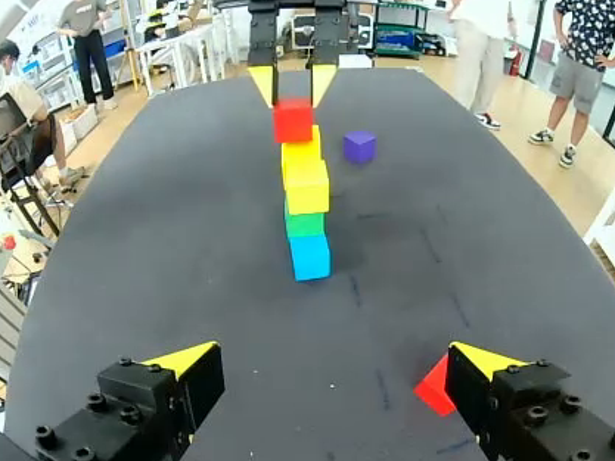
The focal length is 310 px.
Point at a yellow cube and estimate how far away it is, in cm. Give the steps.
Pixel: (308, 181)
Edges: (306, 162), (306, 212)
Span in pixels = 212 − 162 = 50 px
Physical span ≈ 3.8 cm
Distance from the camera = focal length × physical span ÷ span in pixels = 310 × 3.8 ÷ 50 = 23.6 cm
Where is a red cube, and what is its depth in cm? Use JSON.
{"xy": [292, 112], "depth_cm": 23.0}
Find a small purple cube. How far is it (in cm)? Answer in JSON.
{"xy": [357, 142], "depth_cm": 37.6}
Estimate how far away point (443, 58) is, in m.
3.49
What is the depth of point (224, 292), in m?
0.26
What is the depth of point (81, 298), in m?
0.24
